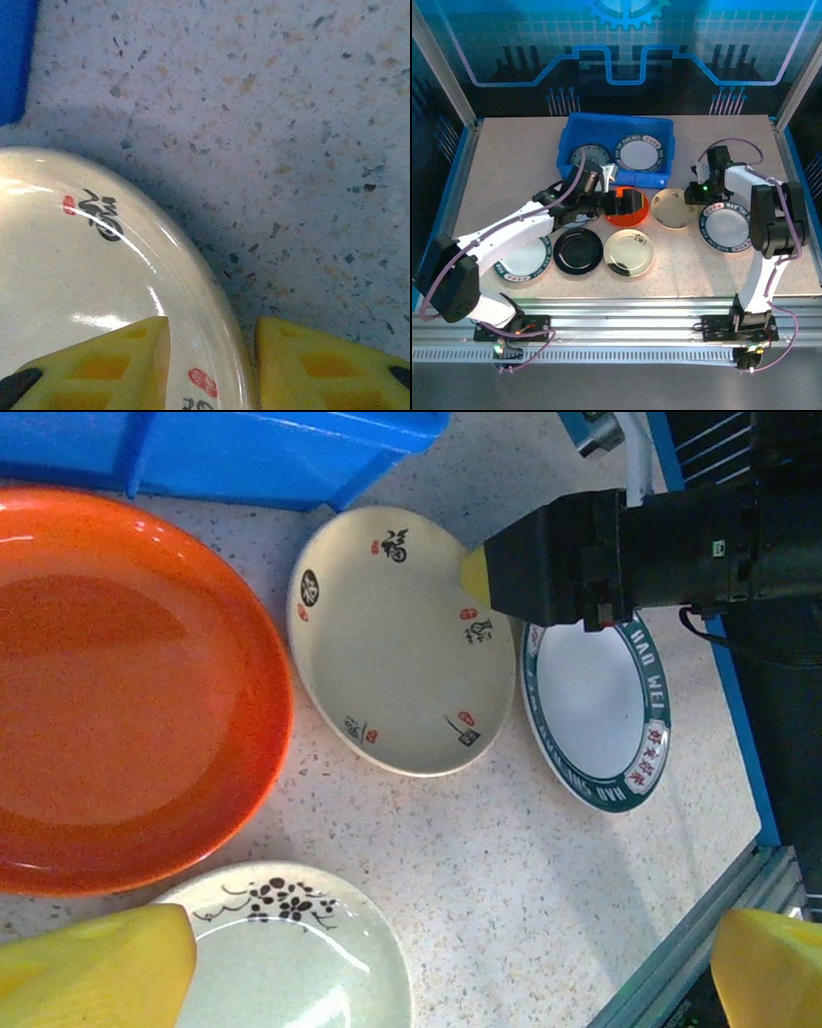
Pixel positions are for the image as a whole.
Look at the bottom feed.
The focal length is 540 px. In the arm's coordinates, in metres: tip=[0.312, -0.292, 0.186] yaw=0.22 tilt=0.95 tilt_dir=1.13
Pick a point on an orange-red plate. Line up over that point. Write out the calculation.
Orange-red plate: pixel (123, 684)
Where the gripper would land: (193, 893)
Error right in the picture: about -0.032 m
Error up in the picture: about 0.082 m
Picture right, in the arm's axes = (cos(yaw), sin(yaw)) = (cos(0.22), sin(0.22)) = (0.976, 0.218)
Picture up, in the arm's axes = (-sin(yaw), cos(yaw)) = (-0.218, 0.976)
Move = error right * picture right + error up * picture up = -0.032 * (0.976, 0.218) + 0.082 * (-0.218, 0.976) = (-0.049, 0.073) m
New position = tip + move = (0.312, -0.292) + (-0.049, 0.073) = (0.263, -0.219) m
Distance to move = sqrt((-0.049)^2 + 0.073^2) = 0.088 m
Already lined up (within 0.02 m)? 0.088 >= 0.02, so no
